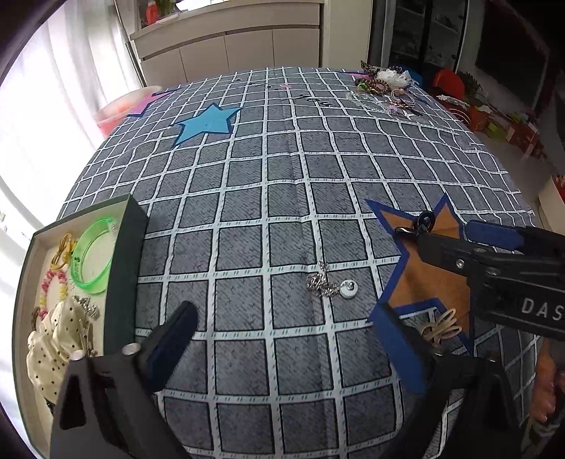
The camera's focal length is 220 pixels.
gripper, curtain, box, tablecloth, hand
### Work out how far the tray @ (122, 268) is from the camera's viewpoint. I need it in millimetres.
131

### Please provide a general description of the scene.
A table covered with a dark grey cloth patterned with white grid lines holds star-shaped pieces and small accessories. An open container filled with accessories stands at the left, and a black gripper extends into the foreground. A sheer white curtain and pale cabinetry are visible in the background.

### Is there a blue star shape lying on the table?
Yes, a blue star shape lies on the table.

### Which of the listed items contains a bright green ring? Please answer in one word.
Box

### Estimate the distance that separates the spot at (358, 158) and the spot at (321, 205). I need it in millimetres.
87

